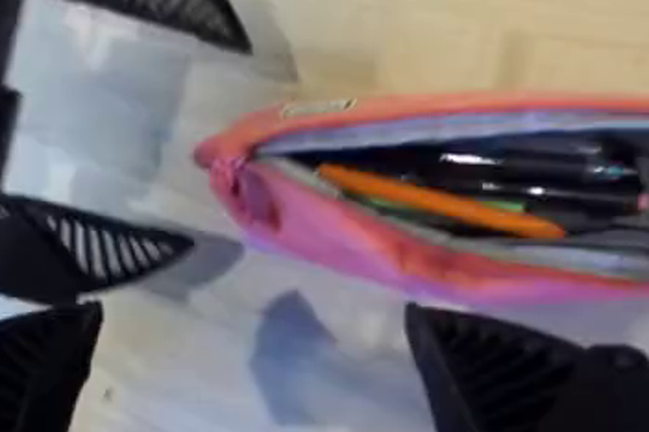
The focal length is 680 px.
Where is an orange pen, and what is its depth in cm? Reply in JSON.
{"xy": [442, 200], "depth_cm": 30.3}
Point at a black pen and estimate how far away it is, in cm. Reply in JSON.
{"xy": [535, 168], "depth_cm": 29.9}
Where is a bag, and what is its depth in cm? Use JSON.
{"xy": [479, 213], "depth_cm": 30.1}
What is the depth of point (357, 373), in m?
0.364
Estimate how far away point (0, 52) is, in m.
0.270
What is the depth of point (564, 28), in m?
0.337
